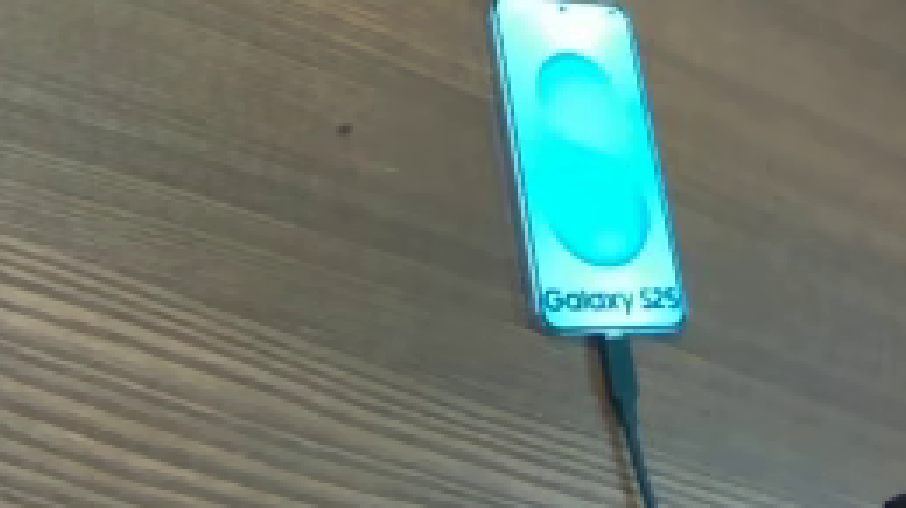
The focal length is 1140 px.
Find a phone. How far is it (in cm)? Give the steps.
Location: (571, 82)
Edge pixels: (561, 0), (614, 336)
Apparent size = sqrt((614 - 561)**2 + (336 - 0)**2) = 340 px
Real size ~ 14.5 cm
Distance from the camera = focal length * real size / apparent size = 1140 * 14.5 / 340 = 48.6 cm
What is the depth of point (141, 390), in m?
0.372
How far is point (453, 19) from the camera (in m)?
0.474
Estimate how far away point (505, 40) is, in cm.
47.5
